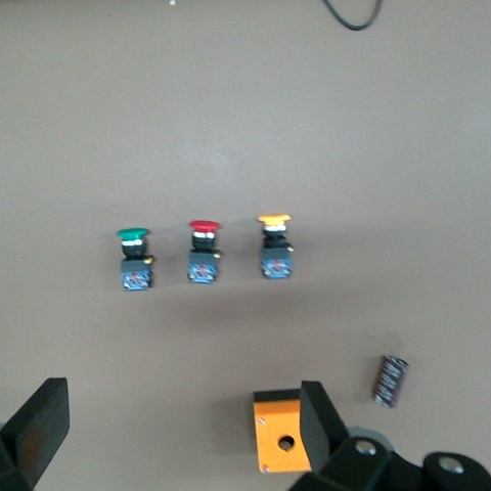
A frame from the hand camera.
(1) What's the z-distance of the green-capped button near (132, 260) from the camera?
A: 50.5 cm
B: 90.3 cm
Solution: A
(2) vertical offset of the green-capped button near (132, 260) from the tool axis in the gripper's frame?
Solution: Up: 0.3 cm.
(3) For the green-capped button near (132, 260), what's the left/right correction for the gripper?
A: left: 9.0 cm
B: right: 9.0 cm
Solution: A
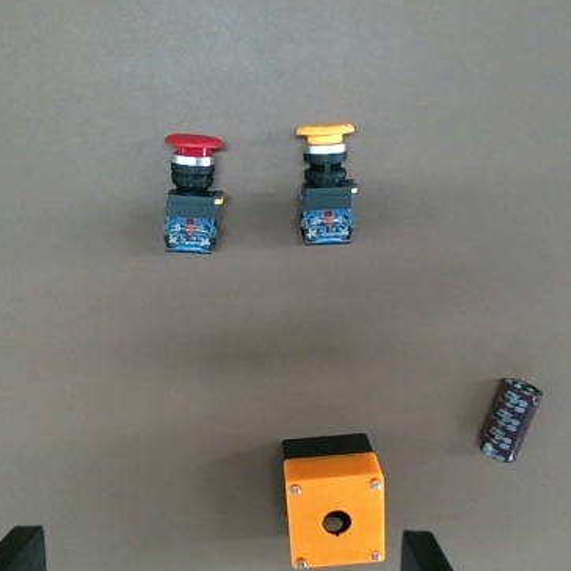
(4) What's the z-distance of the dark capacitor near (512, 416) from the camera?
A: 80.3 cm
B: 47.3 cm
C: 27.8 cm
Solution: B
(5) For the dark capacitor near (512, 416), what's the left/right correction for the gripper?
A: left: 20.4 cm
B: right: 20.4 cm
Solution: B
